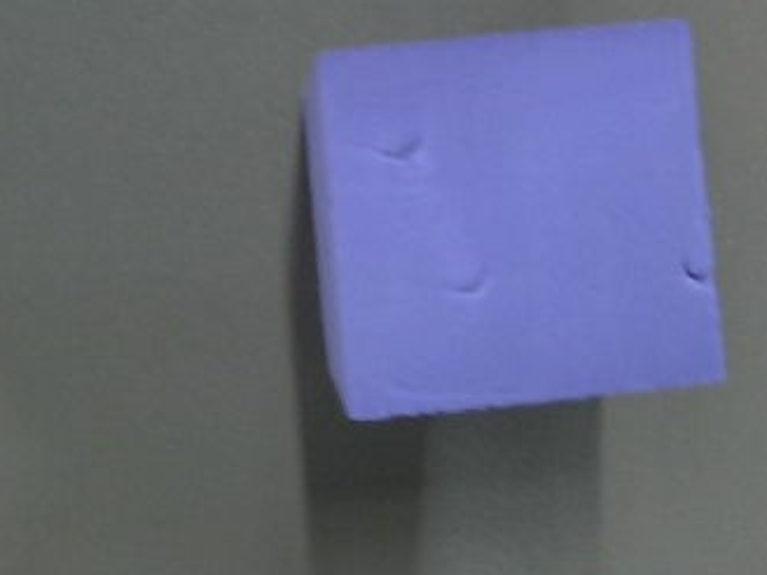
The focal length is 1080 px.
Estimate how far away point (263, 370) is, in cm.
22.5
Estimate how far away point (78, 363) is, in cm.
22.4
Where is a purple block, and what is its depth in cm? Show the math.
Position in the image: (508, 181)
Edge pixels: (318, 238), (704, 199)
Span in the image = sqrt((704 - 318)^2 + (238 - 199)^2) = 388 px
Actual span ≈ 6.0 cm
Distance from the camera = focal length * actual span / span in the image = 1080 * 6.0 / 388 = 16.7 cm
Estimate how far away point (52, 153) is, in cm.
22.4
